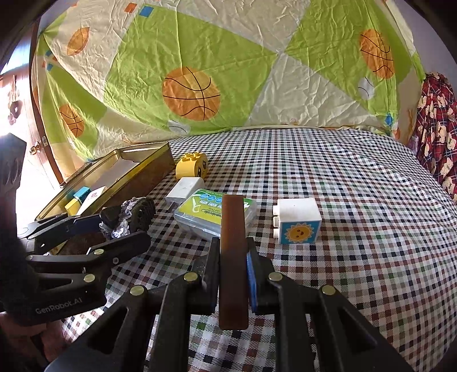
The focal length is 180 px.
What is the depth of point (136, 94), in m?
0.39
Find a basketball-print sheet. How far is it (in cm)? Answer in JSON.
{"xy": [122, 73], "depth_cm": 34.2}
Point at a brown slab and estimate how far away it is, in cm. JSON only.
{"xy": [234, 314], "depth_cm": 7.8}
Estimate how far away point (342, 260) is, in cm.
12.8
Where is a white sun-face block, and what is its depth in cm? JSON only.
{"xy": [297, 220], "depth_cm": 14.0}
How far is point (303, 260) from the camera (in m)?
0.14
